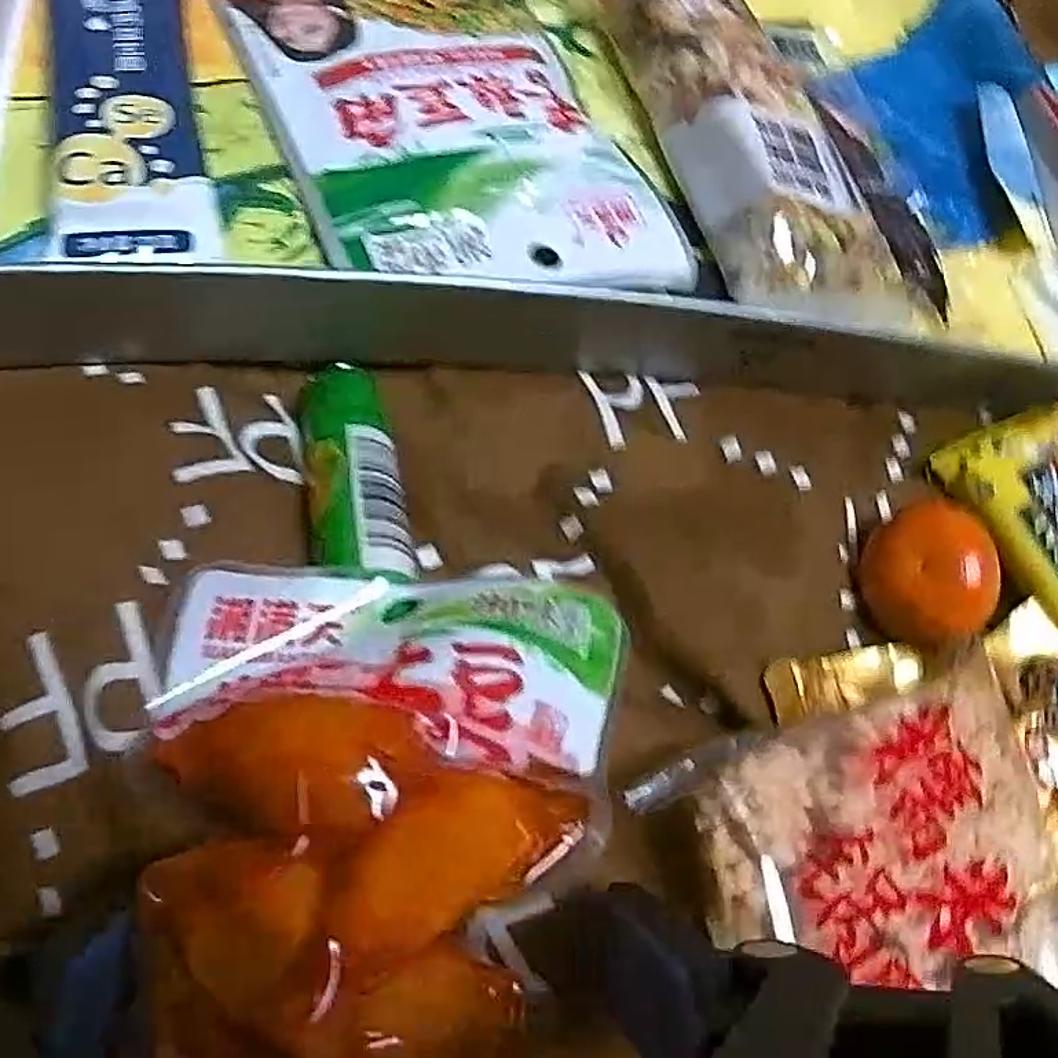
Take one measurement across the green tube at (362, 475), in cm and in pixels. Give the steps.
True span ~ 1.8 cm
Edges: (308, 486), (398, 468)
Span in the image = sqrt((398 - 308)**2 + (486 - 468)**2) = 92 px
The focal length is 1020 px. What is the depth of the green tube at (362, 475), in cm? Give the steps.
Distance = focal length * true span / span in the image = 1020 * 1.8 / 92 = 20.0 cm
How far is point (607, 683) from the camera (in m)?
0.161
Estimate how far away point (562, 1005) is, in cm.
14.1
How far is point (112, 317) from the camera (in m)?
0.187
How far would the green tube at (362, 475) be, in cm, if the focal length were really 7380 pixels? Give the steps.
Distance = focal length * true span / span in the image = 7380 * 1.8 / 92 = 144.4 cm
